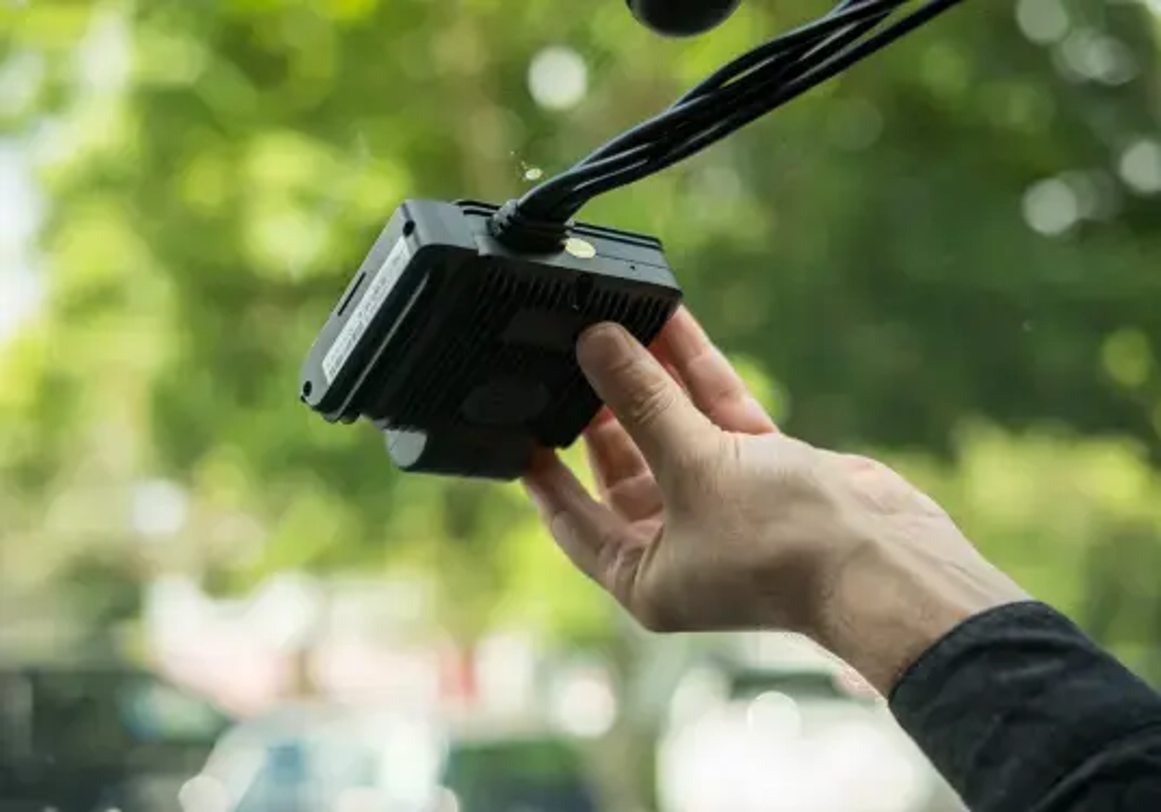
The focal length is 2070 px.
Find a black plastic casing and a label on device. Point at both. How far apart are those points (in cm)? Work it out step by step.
Black plastic casing: pixel (477, 338), depth ≈ 61.9 cm
Label on device: pixel (367, 310), depth ≈ 61.4 cm
Gap in the image plane ≈ 3.4 cm
Depth gap = 61.9 - 61.4 = 0.5 cm
Straight-line distance = √(gap in the image plane² + depth gap²) = √(3.4² + 0.5²) = 3.4 cm
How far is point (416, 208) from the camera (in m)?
0.60
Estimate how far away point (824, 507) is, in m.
0.59
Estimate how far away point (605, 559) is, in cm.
67.3
